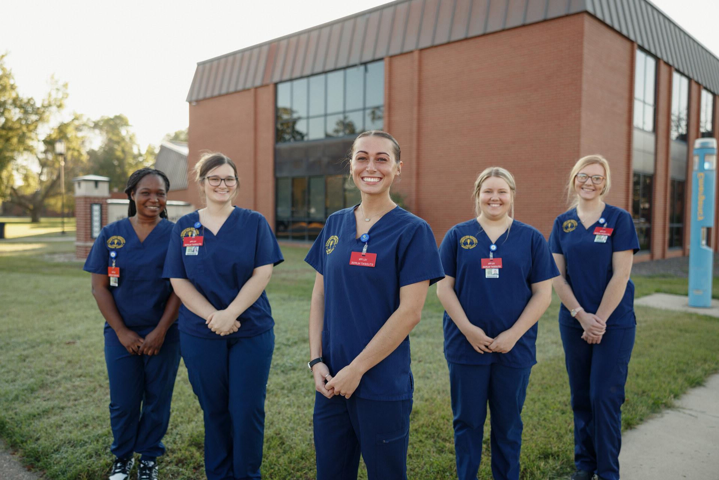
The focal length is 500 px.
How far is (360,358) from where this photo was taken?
6.79ft

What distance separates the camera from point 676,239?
1923 centimetres

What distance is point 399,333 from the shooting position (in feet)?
6.82

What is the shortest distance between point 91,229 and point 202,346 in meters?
14.8

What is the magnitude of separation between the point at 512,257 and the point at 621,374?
1.06 m

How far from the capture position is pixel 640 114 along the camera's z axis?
648 inches

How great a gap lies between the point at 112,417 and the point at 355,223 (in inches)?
85.4

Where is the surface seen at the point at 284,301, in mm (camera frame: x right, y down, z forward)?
(-1398, 1149, 9320)

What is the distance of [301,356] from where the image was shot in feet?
19.3

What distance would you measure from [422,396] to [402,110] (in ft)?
47.3

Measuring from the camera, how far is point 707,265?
31.0ft

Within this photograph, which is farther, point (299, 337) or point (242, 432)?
point (299, 337)

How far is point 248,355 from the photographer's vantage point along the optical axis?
9.54ft

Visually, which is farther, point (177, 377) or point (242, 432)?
point (177, 377)

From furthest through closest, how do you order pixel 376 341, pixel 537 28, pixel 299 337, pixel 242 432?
pixel 537 28, pixel 299 337, pixel 242 432, pixel 376 341

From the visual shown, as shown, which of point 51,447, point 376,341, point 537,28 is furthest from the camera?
point 537,28

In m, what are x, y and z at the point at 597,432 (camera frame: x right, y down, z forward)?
(1.47, 1.18, 3.07)

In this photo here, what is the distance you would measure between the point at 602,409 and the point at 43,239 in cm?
3104

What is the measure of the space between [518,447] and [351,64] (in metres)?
18.0

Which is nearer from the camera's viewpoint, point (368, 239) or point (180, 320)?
point (368, 239)

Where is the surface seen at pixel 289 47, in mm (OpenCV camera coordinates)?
(-3031, -8338, 21625)

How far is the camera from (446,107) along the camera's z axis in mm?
16500

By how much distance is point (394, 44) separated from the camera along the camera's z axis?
17.7 meters
